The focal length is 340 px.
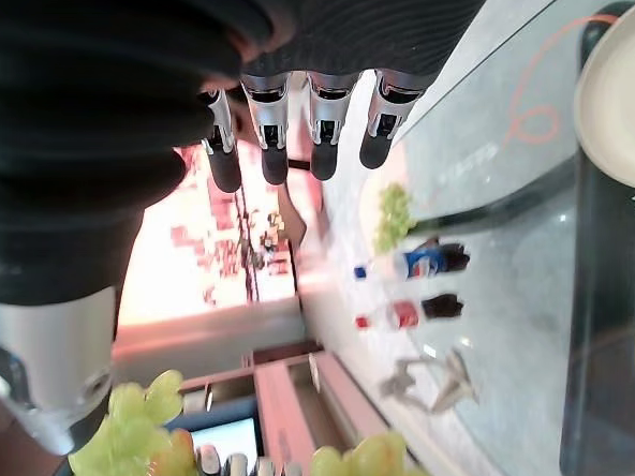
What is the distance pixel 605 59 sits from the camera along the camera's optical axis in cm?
40.3

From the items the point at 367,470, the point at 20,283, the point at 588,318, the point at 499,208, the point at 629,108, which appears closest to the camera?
the point at 20,283

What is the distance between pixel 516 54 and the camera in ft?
1.870

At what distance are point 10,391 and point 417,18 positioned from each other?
140 millimetres

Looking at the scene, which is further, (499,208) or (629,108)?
(499,208)

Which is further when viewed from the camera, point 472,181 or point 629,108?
point 472,181

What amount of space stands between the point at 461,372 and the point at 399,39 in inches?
32.02

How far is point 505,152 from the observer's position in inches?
23.67

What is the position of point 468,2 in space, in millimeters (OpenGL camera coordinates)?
(32, 49, -76)

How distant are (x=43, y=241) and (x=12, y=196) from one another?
11 mm

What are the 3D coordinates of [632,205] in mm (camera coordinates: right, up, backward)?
(377, 38, -428)

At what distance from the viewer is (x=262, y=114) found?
133mm

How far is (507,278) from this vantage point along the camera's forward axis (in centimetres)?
62.1

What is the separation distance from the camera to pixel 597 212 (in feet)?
1.498

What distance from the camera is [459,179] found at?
2.341 ft

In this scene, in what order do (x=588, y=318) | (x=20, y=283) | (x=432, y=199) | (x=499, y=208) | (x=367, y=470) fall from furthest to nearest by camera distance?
(x=432, y=199)
(x=499, y=208)
(x=588, y=318)
(x=367, y=470)
(x=20, y=283)

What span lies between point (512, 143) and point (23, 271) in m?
0.666

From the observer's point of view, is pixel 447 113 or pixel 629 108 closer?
pixel 629 108

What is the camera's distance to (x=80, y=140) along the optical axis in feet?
0.143

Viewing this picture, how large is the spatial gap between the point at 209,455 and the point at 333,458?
2.89 inches

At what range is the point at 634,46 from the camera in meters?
0.388

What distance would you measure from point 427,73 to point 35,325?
11.8 centimetres

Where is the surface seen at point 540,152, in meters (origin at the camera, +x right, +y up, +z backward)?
(0.333, 0.127, -0.538)
